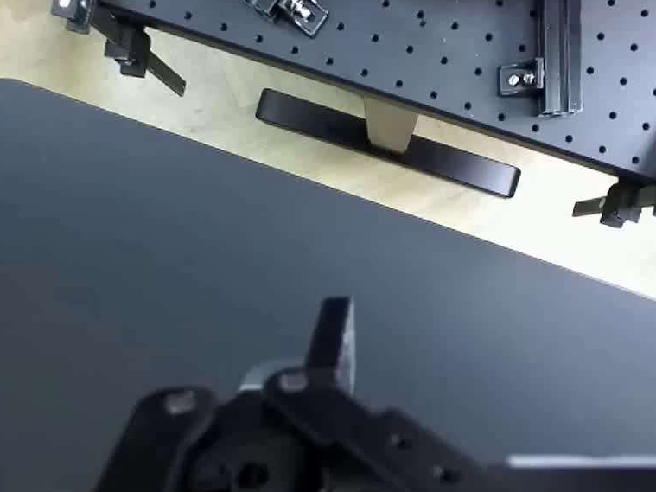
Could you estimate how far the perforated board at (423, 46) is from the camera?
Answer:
approximately 52.9 cm
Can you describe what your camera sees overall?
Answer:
A plain dark grey surface fills much of the view, with blurry black gripper parts in front of it at the bottom. Across the top is a black board with metal brackets attached, and a pale floor shows in the gap between the two. A long dark foot with a lighter post rests on that floor.
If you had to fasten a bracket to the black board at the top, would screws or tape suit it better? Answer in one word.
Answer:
Screws
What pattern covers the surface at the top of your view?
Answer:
Rows of small round holes
